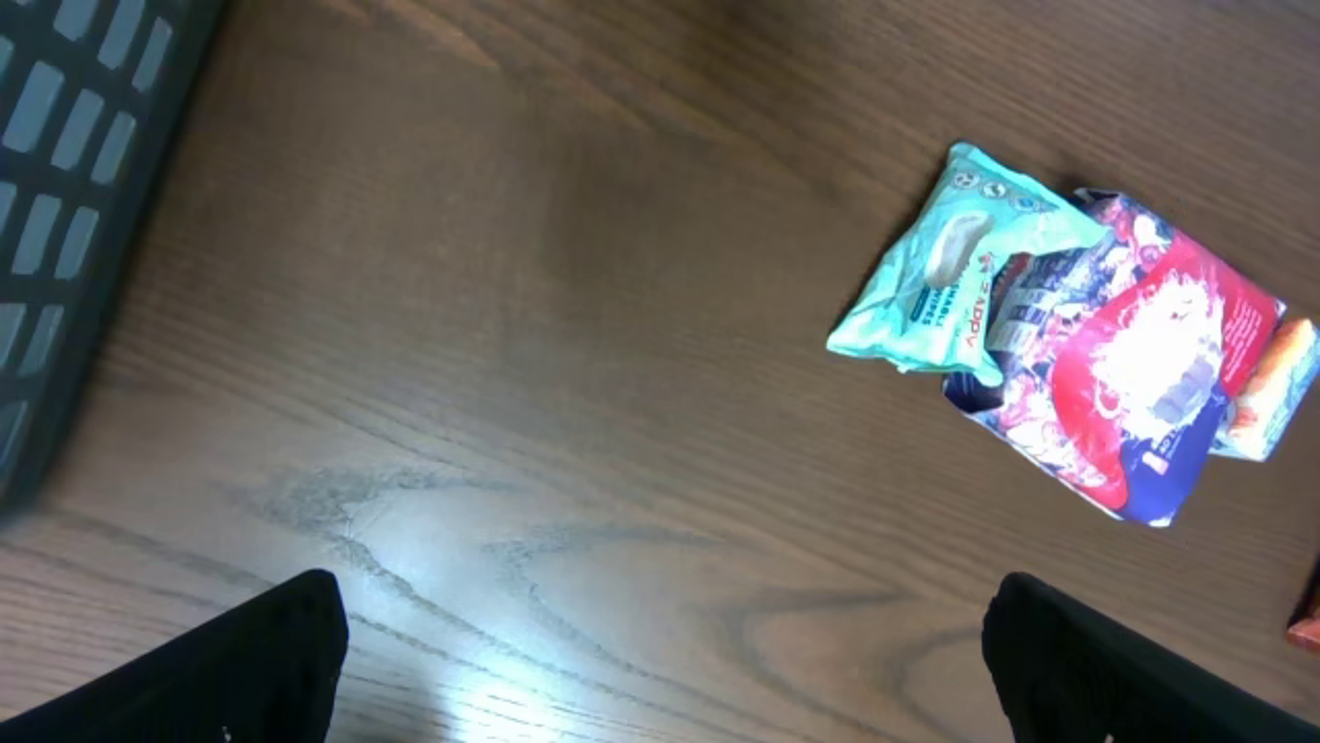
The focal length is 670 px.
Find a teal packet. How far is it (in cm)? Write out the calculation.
Position in the image: (914, 322)
Edge pixels: (912, 371), (1034, 181)
Size in the image = √((1034 − 912)² + (371 − 181)²) = 226 px
True size ≈ 10.7 cm
Depth = focal length × true size / size in the image = 670 × 10.7 / 226 = 31.7 cm
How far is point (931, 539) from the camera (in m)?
0.359
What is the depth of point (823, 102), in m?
0.340
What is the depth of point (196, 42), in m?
0.273
